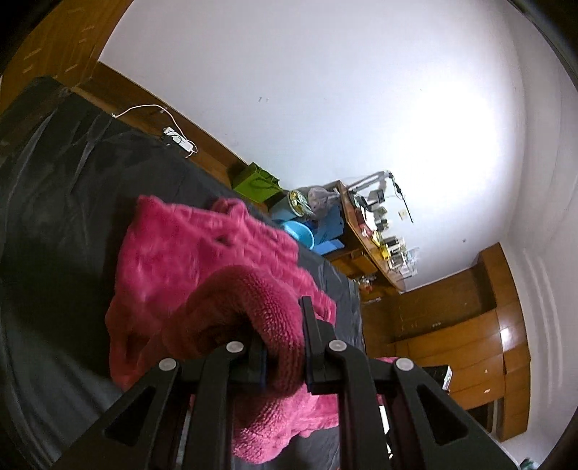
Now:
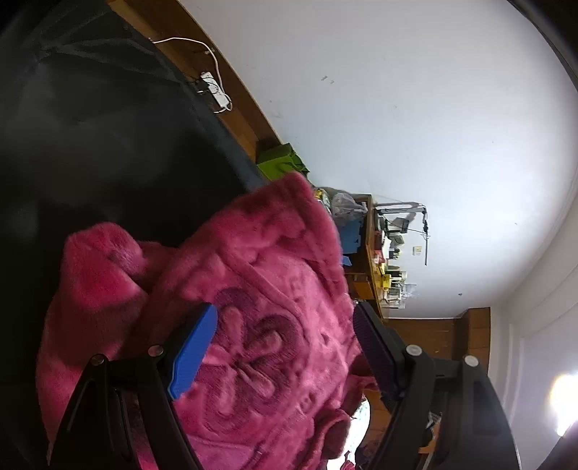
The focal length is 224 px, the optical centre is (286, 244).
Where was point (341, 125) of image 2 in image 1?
[289, 132]
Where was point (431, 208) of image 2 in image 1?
[396, 170]
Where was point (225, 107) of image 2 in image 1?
[191, 151]
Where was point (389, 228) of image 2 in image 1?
[368, 203]
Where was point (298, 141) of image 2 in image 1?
[260, 158]
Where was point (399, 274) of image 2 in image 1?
[396, 241]
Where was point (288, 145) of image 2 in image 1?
[253, 164]
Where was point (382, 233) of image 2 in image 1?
[361, 208]
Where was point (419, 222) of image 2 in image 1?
[391, 187]
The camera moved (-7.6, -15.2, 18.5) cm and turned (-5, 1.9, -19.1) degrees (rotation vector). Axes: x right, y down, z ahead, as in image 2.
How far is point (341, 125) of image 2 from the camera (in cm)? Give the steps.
In image 1: (289, 132)
Lens distortion: too large to triangulate
Depth by eye ~ 116.5 cm
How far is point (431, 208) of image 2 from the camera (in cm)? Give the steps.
In image 1: (396, 170)
Lens distortion: too large to triangulate
Depth by eye ~ 147.0 cm
